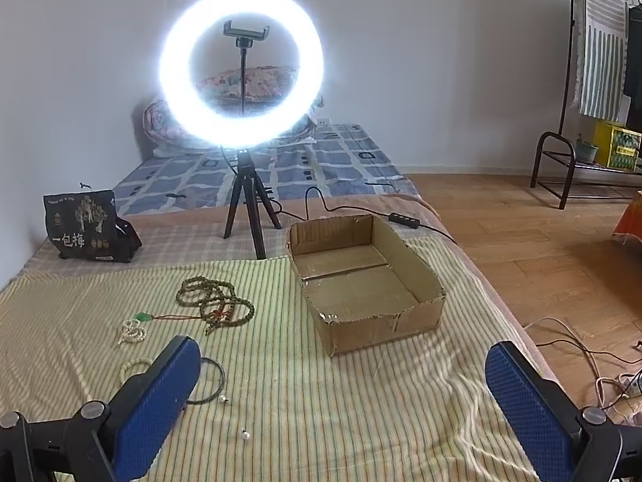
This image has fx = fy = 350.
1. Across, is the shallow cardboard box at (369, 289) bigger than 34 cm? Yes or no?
no
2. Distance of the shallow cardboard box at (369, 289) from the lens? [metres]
0.530
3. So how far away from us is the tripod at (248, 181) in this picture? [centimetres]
60.1
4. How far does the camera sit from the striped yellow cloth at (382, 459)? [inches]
11.6
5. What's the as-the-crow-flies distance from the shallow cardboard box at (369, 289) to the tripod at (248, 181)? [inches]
11.3
